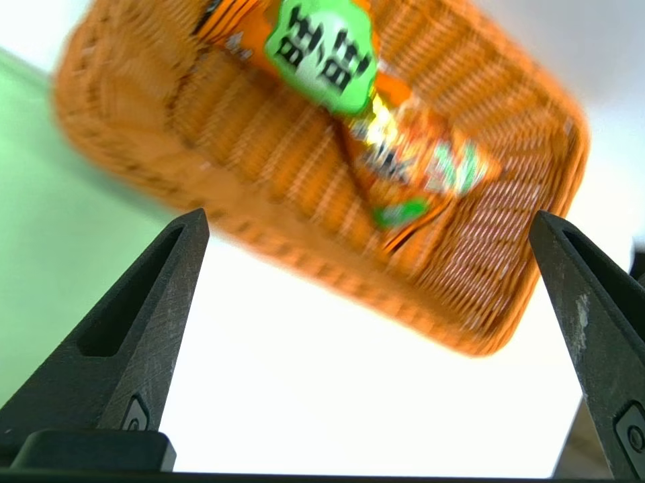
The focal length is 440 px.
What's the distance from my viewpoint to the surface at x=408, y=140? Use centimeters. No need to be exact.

31 centimetres from the camera.

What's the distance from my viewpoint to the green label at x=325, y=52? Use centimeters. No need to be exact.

24 centimetres from the camera.

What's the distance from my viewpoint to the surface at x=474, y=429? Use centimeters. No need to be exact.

38 centimetres from the camera.

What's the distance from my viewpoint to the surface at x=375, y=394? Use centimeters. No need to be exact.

35 centimetres from the camera.

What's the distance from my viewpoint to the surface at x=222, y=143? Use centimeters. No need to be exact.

30 centimetres from the camera.

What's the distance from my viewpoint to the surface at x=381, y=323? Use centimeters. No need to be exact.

35 centimetres from the camera.

